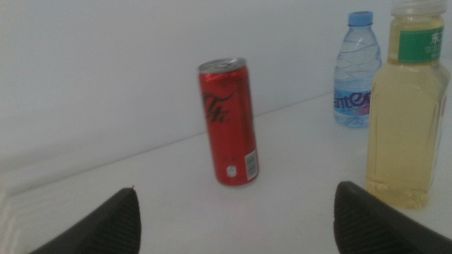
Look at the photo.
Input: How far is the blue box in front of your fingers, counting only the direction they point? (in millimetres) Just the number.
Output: no blue box in view
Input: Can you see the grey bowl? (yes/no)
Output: no
Input: What's the depth of the yellowish tea bottle in this frame? (in millimetres) Just the number.
Output: 277
Input: Where in the image do you see a slim red can, and how far from the camera (in millimetres)?
Output: [229, 121], 339 mm
